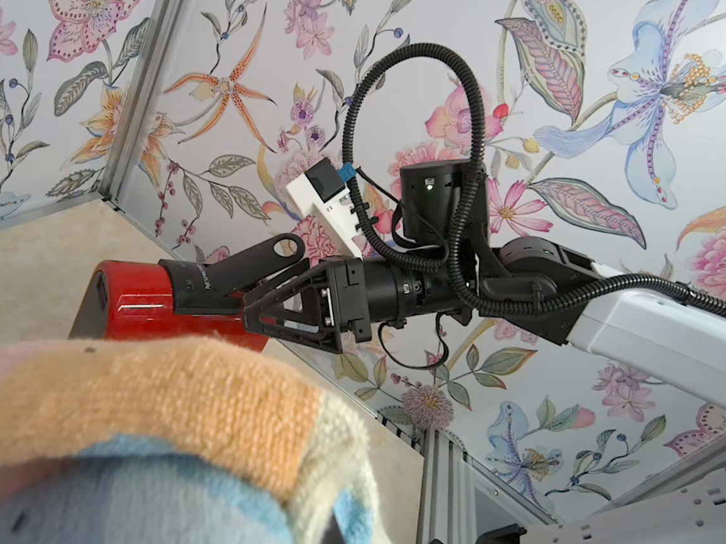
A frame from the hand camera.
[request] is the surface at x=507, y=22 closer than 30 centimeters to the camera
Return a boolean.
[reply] False
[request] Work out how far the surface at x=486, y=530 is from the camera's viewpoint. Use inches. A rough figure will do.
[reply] Estimated at 28 inches.
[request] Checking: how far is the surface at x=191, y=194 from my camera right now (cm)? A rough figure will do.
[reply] Close to 75 centimeters.
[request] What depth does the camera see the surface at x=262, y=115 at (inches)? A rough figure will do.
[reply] 27 inches from the camera.
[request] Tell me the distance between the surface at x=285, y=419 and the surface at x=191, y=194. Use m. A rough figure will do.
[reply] Just about 0.76 meters.
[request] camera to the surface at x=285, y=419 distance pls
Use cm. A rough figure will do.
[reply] About 8 centimeters.
